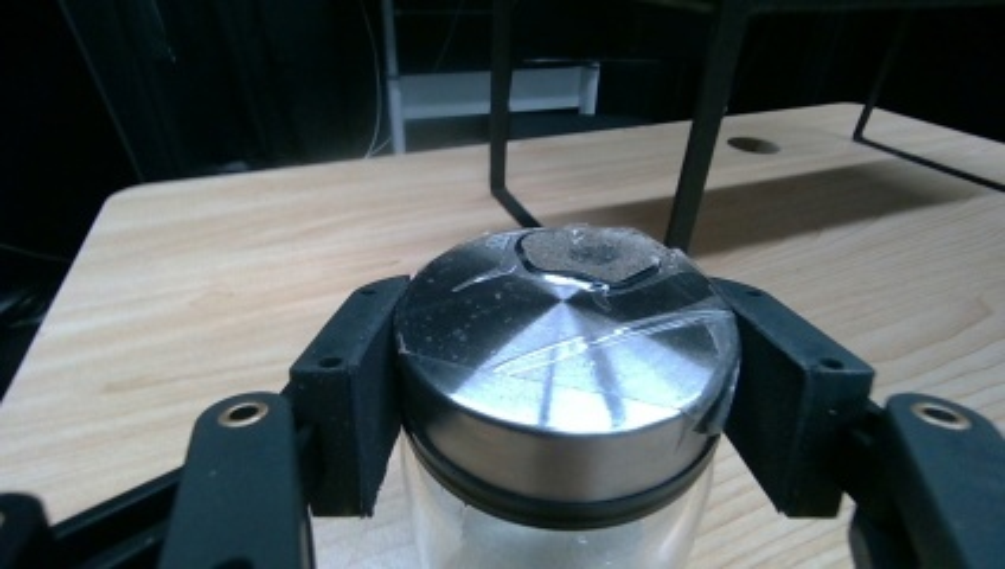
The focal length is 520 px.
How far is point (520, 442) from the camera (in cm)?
6.4
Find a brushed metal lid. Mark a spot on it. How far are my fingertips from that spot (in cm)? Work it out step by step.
Where the fingertips would meet: at (545, 319), depth ≈ 11.4 cm
Brushed metal lid: at (567, 325), depth ≈ 7.6 cm
Ahead = object depth − fingertip depth = 7.6 − 11.4 = -3.8 cm
Right of the fingertips ≈ 0.0 cm
Down from the fingertips ≈ -0.1 cm
Distance = √(ahead² + right² + down²) = √((-3.8)² + 0.0² + (-0.1)²) = 3.8 cm
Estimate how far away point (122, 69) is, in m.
0.876
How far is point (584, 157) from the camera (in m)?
0.520
